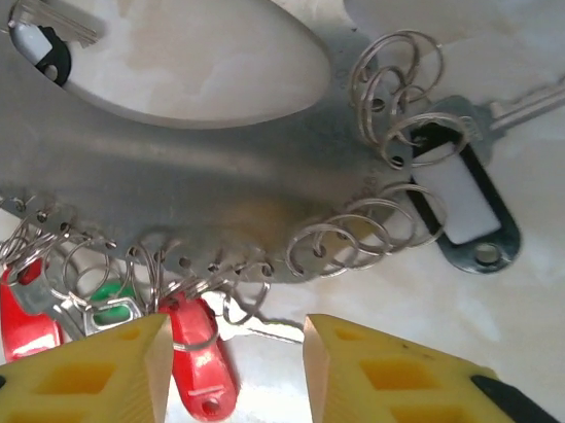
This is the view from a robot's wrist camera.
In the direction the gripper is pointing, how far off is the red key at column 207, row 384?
2.8 cm
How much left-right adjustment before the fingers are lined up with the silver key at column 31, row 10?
left by 7.5 cm
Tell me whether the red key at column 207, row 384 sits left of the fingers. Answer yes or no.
yes
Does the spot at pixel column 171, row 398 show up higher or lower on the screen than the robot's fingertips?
lower
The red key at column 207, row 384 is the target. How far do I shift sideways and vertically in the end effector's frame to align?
left by 1.1 cm; down by 5.5 cm
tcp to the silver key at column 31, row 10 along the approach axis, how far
9.1 cm
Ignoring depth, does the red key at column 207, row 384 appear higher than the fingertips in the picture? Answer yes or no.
no
